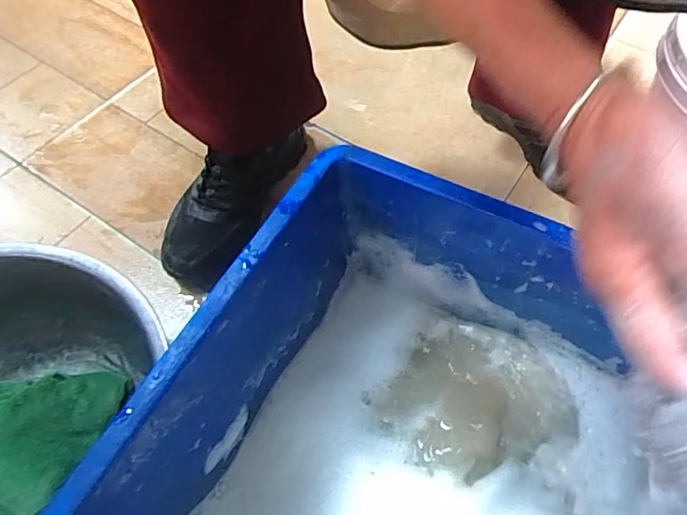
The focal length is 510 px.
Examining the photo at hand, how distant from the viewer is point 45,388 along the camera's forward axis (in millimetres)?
571

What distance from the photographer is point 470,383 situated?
53.1cm

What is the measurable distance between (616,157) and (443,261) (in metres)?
0.31

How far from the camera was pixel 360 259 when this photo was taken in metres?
0.58

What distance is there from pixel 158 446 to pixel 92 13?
883mm

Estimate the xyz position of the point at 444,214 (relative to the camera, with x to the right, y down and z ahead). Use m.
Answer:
(0.089, -0.037, 0.429)

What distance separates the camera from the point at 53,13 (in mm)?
962

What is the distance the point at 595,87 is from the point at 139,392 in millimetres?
324

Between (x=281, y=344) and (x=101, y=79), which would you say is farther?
(x=101, y=79)

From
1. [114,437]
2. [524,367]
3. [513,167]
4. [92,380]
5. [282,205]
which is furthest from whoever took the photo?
[513,167]

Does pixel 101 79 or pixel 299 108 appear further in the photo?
pixel 101 79

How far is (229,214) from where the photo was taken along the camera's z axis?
2.104 feet

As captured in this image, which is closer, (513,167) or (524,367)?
(524,367)

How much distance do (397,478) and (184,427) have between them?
0.20 metres

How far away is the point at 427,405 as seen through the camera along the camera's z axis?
0.52m

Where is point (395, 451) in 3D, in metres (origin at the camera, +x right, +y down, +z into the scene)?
(0.053, 0.183, 0.497)

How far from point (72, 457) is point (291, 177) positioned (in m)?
0.41

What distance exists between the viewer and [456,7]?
0.22m

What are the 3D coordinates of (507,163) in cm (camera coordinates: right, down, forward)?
(24.1, -13.9, 70.4)

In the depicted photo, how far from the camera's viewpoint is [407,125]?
762mm

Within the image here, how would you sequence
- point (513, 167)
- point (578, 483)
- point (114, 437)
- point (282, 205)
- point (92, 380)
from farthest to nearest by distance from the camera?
point (513, 167) > point (92, 380) > point (578, 483) > point (282, 205) > point (114, 437)

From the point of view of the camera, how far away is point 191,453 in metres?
0.42

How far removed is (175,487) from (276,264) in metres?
0.18
